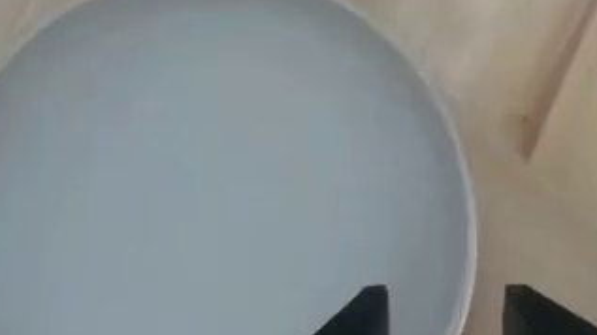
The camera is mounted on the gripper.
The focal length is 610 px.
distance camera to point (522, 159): 272 millimetres
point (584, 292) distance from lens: 221 millimetres
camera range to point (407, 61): 223 millimetres
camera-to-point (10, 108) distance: 238 millimetres
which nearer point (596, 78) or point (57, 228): point (57, 228)
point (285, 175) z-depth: 236 millimetres
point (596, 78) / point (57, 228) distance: 243 millimetres
